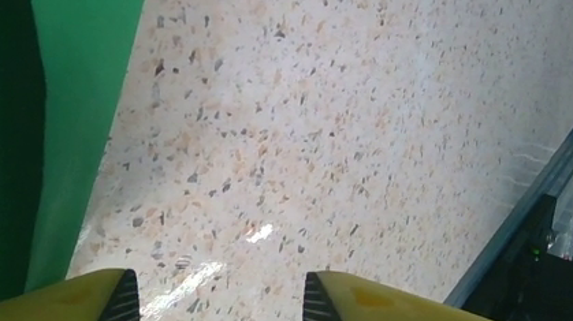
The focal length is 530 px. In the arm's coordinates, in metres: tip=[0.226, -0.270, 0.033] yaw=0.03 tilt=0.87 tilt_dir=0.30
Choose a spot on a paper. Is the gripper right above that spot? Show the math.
Paper: at (36, 6)
Spot straight below the gripper: (130, 245)
Error right in the picture ≈ -0.019 m
Error up in the picture ≈ 0.050 m
Picture right, in the arm's axes = (cos(yaw), sin(yaw)) = (cos(0.03), sin(0.03)) = (1.000, 0.030)
Picture up, in the arm's axes = (-sin(yaw), cos(yaw)) = (-0.030, 1.000)
Move = error right × picture right + error up × picture up = -0.019 × (1.000, 0.030) + 0.050 × (-0.030, 1.000) = (-0.021, 0.049) m
Target = tip + move = (0.226, -0.270) + (-0.021, 0.049) = (0.205, -0.221) m
Distance to move = √((-0.021)² + 0.049²) = 0.053 m
Lined up (within 0.02 m)? 0.053 ≥ 0.02, so no
